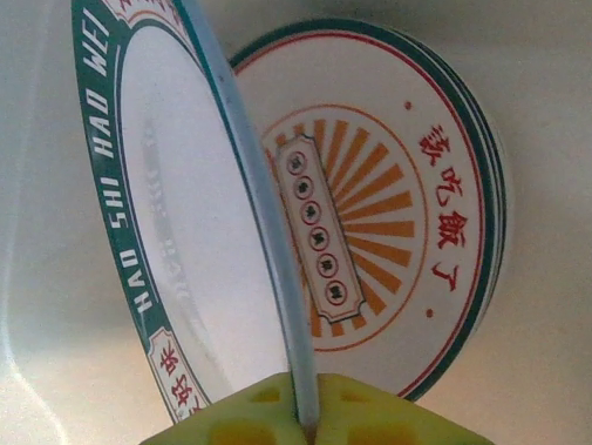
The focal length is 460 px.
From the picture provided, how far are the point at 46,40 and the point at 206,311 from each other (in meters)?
0.148

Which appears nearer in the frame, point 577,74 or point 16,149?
point 577,74

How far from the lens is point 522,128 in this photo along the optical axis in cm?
20.2

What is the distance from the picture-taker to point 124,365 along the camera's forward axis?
0.783ft

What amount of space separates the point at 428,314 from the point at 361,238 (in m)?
0.042

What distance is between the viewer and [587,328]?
0.606 feet

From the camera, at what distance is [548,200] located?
19.5cm

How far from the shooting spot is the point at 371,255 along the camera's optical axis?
0.194 metres

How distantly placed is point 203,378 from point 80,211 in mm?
127

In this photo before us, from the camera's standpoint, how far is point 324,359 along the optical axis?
0.204 meters

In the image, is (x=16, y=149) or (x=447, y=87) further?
(x=16, y=149)

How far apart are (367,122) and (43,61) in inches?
5.81

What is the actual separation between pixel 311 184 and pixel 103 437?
0.139 m

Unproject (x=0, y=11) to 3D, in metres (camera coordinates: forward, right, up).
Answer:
(0.191, -0.122, 0.087)

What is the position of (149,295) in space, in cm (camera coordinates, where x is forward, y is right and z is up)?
(17.0, -5.4, -2.7)

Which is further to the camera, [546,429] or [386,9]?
[386,9]

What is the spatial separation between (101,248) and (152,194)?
112mm

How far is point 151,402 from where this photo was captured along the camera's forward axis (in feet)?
0.730

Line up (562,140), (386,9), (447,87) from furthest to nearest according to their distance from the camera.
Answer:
1. (386,9)
2. (562,140)
3. (447,87)

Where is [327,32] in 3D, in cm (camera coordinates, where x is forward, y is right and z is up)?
(19.9, 1.4, 8.2)

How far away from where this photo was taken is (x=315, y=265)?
21.1cm

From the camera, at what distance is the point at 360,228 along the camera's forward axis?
0.197 meters

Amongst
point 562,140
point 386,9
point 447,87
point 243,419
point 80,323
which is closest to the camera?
point 243,419
